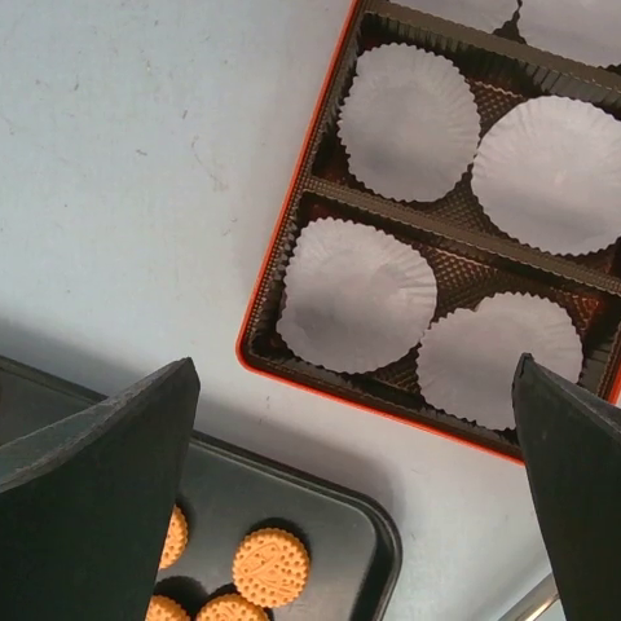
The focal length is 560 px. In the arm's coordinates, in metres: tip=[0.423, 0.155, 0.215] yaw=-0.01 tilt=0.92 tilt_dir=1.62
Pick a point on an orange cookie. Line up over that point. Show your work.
Orange cookie: pixel (272, 555)
Where the gripper would land: (380, 346)
Error right in the image ≈ -0.067 m
Error up in the image ≈ -0.130 m
Image right, in the arm's axes = (cos(yaw), sin(yaw)) = (cos(-0.01), sin(-0.01)) = (1.000, -0.010)
Image up, in the arm's axes = (-sin(yaw), cos(yaw)) = (0.010, 1.000)
Move = error right × image right + error up × image up = -0.067 × (1.000, -0.010) + (-0.130) × (0.010, 1.000) = (-0.068, -0.129) m
New position = tip + move = (0.423, 0.155) + (-0.068, -0.129) = (0.355, 0.026) m
Length of the move = √((-0.068)² + (-0.129)²) = 0.146 m
Already lined up (within 0.02 m)? 0.146 ≥ 0.02, so no
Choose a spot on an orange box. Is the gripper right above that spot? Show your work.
Orange box: pixel (405, 26)
Where the gripper would land: (380, 346)
Error right in the image ≈ 0.016 m
Error up in the image ≈ 0.178 m
Image right, in the arm's axes = (cos(yaw), sin(yaw)) = (cos(-0.01), sin(-0.01)) = (1.000, -0.010)
Image up, in the arm's axes = (-sin(yaw), cos(yaw)) = (0.010, 1.000)
Move = error right × image right + error up × image up = 0.016 × (1.000, -0.010) + 0.178 × (0.010, 1.000) = (0.018, 0.178) m
New position = tip + move = (0.423, 0.155) + (0.018, 0.178) = (0.441, 0.333) m
Length of the move = √(0.018² + 0.178²) = 0.179 m
Lined up (within 0.02 m)? 0.179 ≥ 0.02, so no
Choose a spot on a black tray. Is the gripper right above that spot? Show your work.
Black tray: pixel (242, 492)
Where the gripper would land: (380, 346)
Error right in the image ≈ -0.088 m
Error up in the image ≈ -0.094 m
Image right, in the arm's axes = (cos(yaw), sin(yaw)) = (cos(-0.01), sin(-0.01)) = (1.000, -0.010)
Image up, in the arm's axes = (-sin(yaw), cos(yaw)) = (0.010, 1.000)
Move = error right × image right + error up × image up = -0.088 × (1.000, -0.010) + (-0.094) × (0.010, 1.000) = (-0.089, -0.093) m
New position = tip + move = (0.423, 0.155) + (-0.089, -0.093) = (0.334, 0.062) m
Length of the move = √((-0.089)² + (-0.093)²) = 0.129 m
Lined up (within 0.02 m)? 0.129 ≥ 0.02, so no
